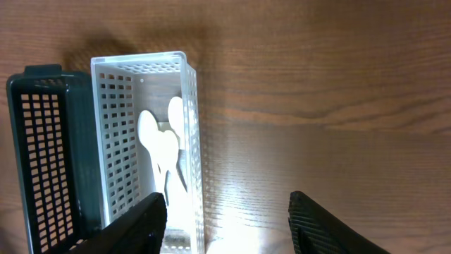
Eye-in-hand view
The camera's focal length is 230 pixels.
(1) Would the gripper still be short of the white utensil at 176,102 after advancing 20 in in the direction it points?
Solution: Nope
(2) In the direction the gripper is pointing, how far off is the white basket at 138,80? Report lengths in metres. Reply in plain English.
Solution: The approach depth from the fingertips to the white basket at 138,80 is about 0.290 m.
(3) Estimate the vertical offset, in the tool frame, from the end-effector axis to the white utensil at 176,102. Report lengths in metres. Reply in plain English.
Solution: The up/down offset of the white utensil at 176,102 from the tool axis, in the gripper's own frame, is 0.042 m down.
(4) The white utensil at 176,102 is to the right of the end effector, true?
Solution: Nope
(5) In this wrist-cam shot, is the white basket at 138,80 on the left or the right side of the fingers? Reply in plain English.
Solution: In this image, the white basket at 138,80 sits on the gripper's left.
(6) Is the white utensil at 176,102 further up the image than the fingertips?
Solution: Yep.
